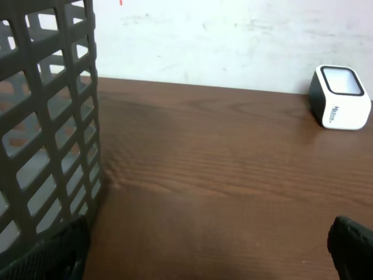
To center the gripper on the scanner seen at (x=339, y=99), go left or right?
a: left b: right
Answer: b
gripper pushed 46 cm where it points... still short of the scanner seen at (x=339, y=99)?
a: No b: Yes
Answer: a
